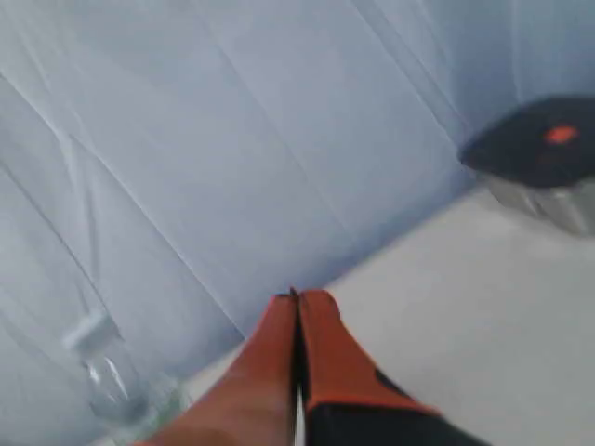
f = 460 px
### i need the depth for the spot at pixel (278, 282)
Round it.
82 cm.

